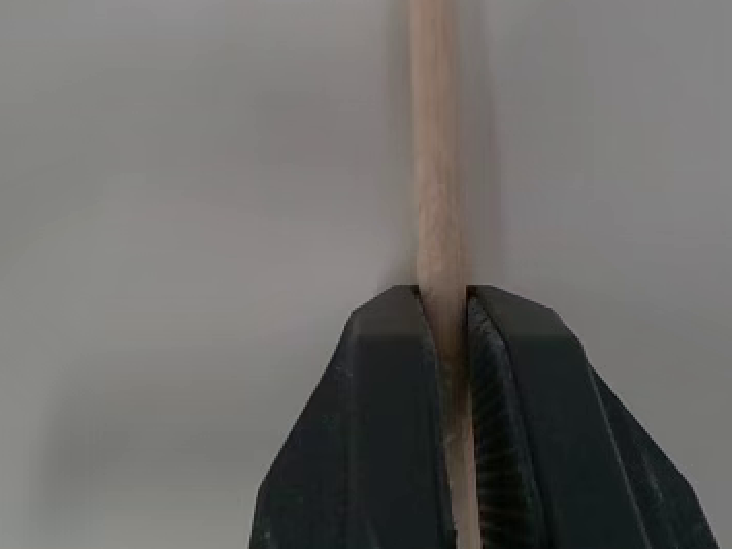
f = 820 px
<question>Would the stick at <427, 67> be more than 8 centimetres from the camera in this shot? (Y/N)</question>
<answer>Y</answer>
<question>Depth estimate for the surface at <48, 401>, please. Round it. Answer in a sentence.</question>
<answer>From the lens, the surface at <48, 401> is about 10 centimetres away.</answer>
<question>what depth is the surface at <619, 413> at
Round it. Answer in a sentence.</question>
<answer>The surface at <619, 413> sits 7 centimetres from the camera.</answer>
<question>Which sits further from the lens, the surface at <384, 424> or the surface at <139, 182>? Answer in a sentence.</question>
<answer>Out of the surface at <139, 182> and the surface at <384, 424>, the one further from the camera is the surface at <139, 182>.</answer>
